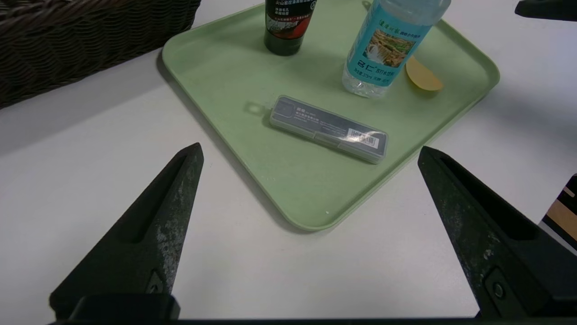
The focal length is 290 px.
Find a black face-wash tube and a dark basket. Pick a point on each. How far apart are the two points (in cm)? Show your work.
Black face-wash tube: at (297, 14), depth ≈ 30.8 cm
Dark basket: at (66, 37), depth ≈ 23.8 cm
Offset across the image ≈ 20.1 cm
Depth offset = 30.8 - 23.8 = 7.0 cm
Straight-line distance = sqrt(offset across the image^2 + depth offset^2) = sqrt(20.1^2 + 7.0^2) = 21.3 cm
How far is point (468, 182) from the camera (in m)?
0.097
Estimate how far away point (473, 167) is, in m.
0.331
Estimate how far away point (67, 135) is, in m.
0.270
